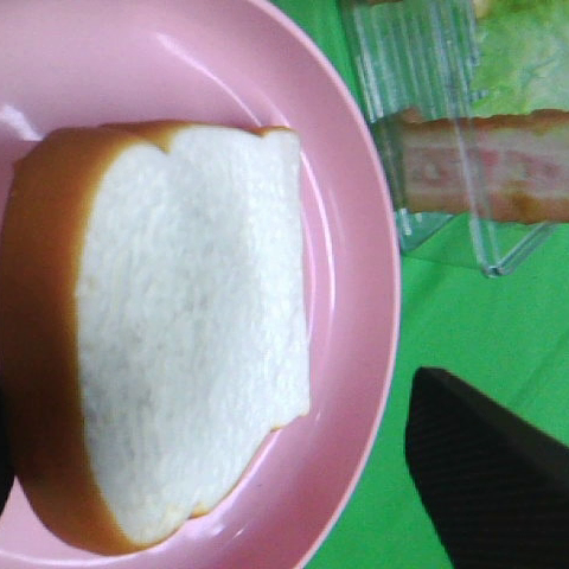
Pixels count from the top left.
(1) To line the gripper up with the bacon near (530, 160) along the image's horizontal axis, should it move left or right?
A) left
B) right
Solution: B
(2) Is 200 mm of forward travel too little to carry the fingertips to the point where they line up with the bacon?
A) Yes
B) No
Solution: B
